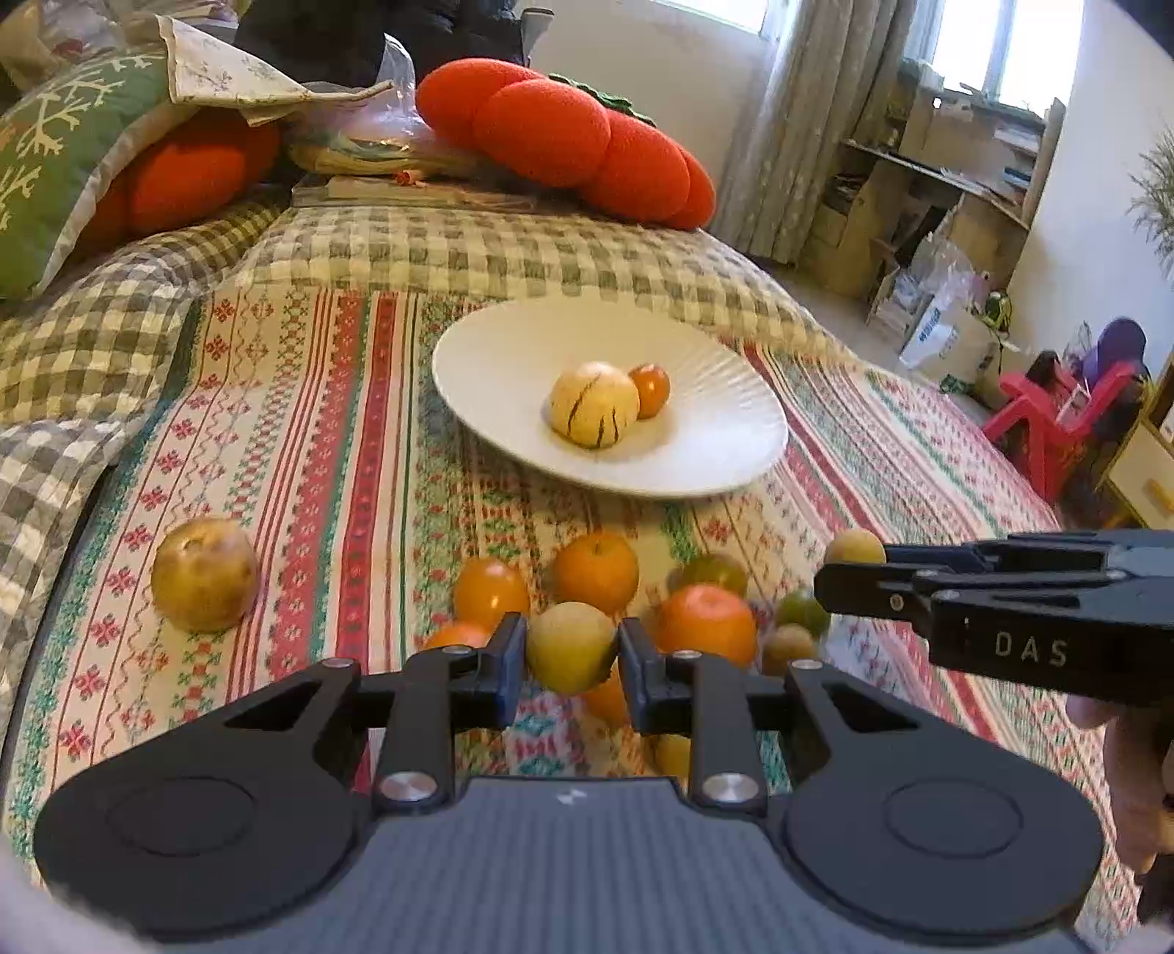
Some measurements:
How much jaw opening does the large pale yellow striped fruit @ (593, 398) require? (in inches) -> I'd put it at 1.9 inches.
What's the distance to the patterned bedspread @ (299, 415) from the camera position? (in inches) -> About 12.1 inches from the camera.
